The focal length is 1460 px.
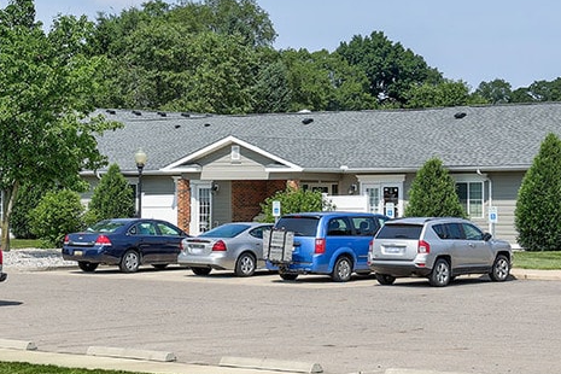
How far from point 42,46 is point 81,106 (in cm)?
233

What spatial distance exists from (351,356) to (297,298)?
11342 mm

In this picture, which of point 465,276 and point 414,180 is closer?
point 465,276

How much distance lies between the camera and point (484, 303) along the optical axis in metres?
29.6

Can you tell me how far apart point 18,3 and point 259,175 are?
11406mm

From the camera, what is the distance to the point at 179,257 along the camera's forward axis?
132 feet

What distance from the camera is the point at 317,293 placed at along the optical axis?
32.7 meters

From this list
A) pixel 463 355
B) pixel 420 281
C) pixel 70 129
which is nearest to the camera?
pixel 463 355

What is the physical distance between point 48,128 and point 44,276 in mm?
8210

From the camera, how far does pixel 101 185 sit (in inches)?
2244

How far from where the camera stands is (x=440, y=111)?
199 feet

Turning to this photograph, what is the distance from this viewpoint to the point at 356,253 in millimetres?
37723

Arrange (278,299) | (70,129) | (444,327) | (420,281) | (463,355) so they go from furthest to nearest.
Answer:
(70,129) → (420,281) → (278,299) → (444,327) → (463,355)

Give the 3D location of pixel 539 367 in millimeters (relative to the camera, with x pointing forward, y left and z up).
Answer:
(18428, -3248, -2257)

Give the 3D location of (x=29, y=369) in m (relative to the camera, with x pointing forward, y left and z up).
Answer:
(18.18, 3.13, -2.28)

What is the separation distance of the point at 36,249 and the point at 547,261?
62.2 ft

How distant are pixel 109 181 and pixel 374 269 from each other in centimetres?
2348

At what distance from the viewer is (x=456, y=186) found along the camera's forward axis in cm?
5169

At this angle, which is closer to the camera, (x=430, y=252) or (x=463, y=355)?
(x=463, y=355)

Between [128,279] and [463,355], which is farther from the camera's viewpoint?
[128,279]

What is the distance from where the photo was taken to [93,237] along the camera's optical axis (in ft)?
134

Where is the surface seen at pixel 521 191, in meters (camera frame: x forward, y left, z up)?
(47.63, -7.84, -0.13)

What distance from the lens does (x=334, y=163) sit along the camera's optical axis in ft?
176
